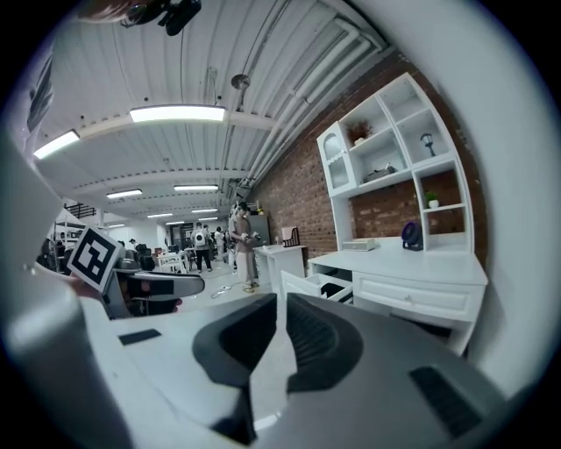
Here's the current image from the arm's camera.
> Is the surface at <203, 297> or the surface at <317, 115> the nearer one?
The surface at <317, 115>.
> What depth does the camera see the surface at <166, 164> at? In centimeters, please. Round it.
240 cm.
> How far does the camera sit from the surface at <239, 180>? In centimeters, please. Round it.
398 cm.
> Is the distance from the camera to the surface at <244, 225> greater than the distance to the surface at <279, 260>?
Yes.
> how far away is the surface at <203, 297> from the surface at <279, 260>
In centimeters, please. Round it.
164 cm.
